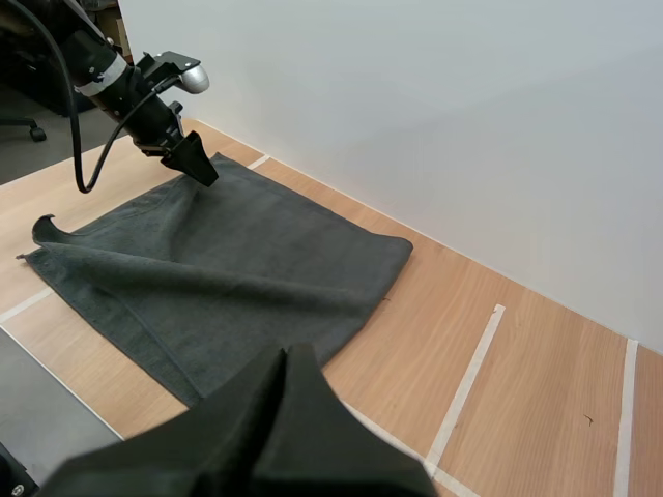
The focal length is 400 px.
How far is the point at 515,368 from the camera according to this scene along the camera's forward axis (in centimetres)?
46.4

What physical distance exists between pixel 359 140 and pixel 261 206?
0.175 m

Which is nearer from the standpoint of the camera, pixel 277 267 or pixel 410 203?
pixel 277 267

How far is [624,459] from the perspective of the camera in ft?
1.326

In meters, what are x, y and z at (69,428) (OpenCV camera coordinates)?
(-0.240, 0.159, 0.359)

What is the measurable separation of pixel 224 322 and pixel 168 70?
287mm

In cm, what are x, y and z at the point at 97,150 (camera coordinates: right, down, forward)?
(-39.2, -16.8, 65.6)

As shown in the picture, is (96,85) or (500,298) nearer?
(96,85)

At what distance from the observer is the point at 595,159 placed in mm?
425

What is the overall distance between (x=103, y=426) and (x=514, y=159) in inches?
20.21

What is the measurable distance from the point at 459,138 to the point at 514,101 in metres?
0.077

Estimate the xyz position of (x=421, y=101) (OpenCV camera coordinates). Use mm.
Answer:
(106, -187, 498)

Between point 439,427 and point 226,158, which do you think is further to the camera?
point 226,158

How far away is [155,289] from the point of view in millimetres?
467

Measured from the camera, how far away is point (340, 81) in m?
0.545

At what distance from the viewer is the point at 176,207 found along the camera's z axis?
1.891 feet

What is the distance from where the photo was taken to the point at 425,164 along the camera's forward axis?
54.5cm

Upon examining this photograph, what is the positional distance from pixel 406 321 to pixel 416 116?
26.0 centimetres

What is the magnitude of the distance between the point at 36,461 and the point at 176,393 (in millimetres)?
119

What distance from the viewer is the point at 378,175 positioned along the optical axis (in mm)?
599

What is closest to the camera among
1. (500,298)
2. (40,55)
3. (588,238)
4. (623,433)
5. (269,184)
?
(40,55)

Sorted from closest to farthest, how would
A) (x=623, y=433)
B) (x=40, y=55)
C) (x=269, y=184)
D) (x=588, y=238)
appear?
(x=40, y=55), (x=623, y=433), (x=588, y=238), (x=269, y=184)

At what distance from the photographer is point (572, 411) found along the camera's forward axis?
43.4 centimetres
